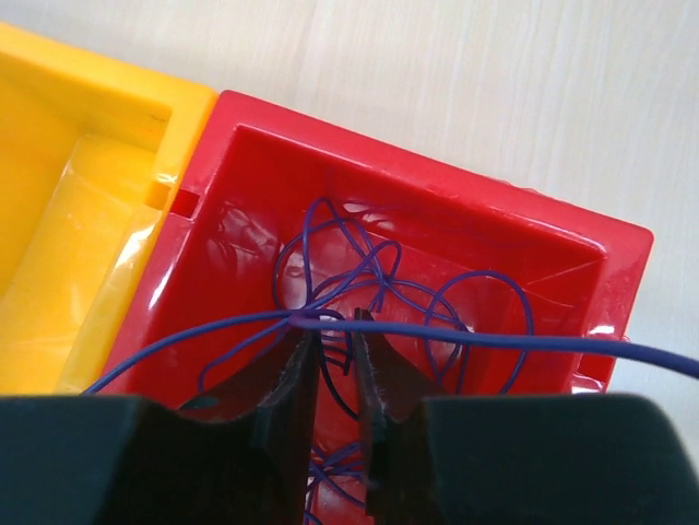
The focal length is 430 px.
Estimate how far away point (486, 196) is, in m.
0.119
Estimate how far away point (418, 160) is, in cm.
12.3
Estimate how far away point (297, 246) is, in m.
0.190
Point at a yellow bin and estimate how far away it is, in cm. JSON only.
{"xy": [101, 131], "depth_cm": 20.1}
